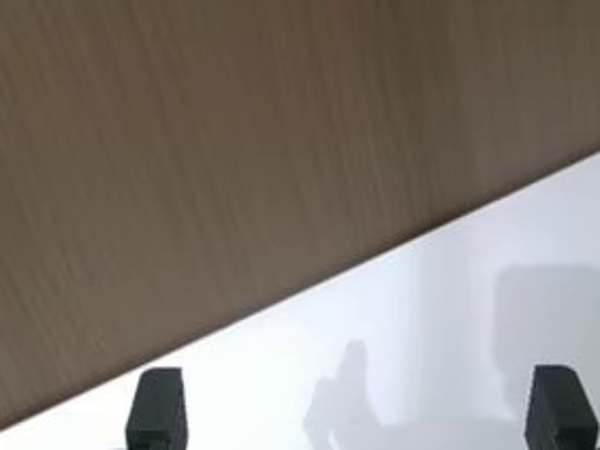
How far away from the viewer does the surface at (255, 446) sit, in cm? Approx. 34cm
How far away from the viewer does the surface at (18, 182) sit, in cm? Approx. 35cm
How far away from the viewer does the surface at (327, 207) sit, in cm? Approx. 42cm
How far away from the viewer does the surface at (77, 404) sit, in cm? Approx. 40cm
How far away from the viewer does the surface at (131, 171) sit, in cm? Approx. 37cm
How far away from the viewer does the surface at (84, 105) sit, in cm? Approx. 35cm
